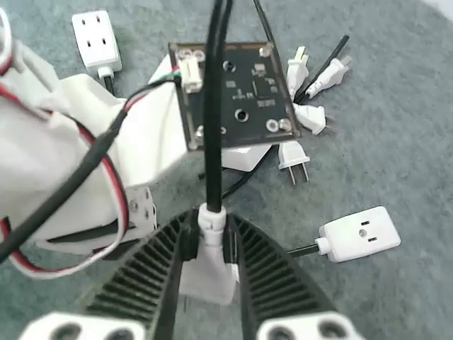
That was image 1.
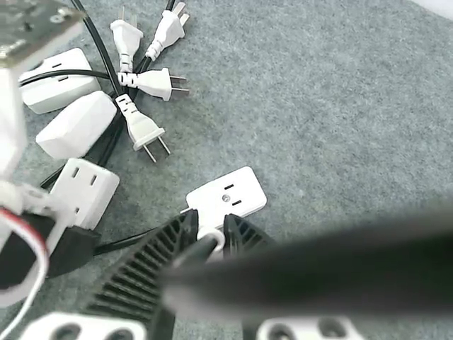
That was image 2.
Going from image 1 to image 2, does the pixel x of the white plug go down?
yes
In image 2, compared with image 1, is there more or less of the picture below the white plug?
more
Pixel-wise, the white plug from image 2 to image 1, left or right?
right
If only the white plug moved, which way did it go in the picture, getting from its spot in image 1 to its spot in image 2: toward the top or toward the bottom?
toward the top
